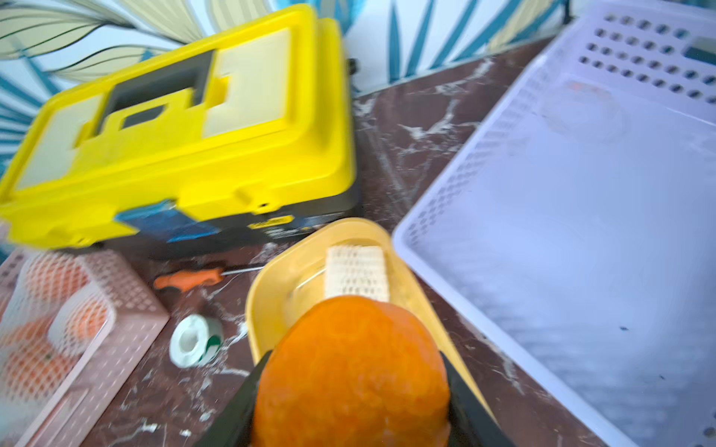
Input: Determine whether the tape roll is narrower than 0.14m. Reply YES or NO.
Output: YES.
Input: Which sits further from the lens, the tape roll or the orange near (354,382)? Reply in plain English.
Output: Comparing the tape roll and the orange near (354,382), the more distant object is the tape roll.
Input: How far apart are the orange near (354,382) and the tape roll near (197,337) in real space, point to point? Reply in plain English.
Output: The straight-line distance between the orange near (354,382) and the tape roll near (197,337) is 0.315m.
